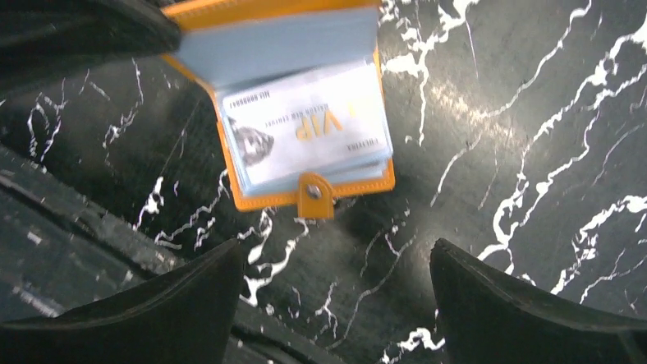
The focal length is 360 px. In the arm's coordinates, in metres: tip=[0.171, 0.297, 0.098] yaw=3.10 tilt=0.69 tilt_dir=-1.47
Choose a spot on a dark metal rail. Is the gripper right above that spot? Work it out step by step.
Dark metal rail: at (66, 255)
Where the gripper would land: (351, 206)
Offset right in the picture ≈ -0.215 m
Offset up in the picture ≈ -0.044 m
Picture right, in the arm's axes = (cos(yaw), sin(yaw)) = (cos(3.10), sin(3.10)) = (-0.999, 0.042)
Picture up, in the arm's axes = (-sin(yaw), cos(yaw)) = (-0.042, -0.999)
Move = offset right × picture right + offset up × picture up = -0.215 × (-0.999, 0.042) + (-0.044) × (-0.042, -0.999) = (0.217, 0.035) m
New position = tip + move = (0.171, 0.297) + (0.217, 0.035) = (0.388, 0.332) m
Length of the move = √(0.217² + 0.035²) = 0.220 m
Lined up (within 0.02 m)? 0.220 ≥ 0.02, so no
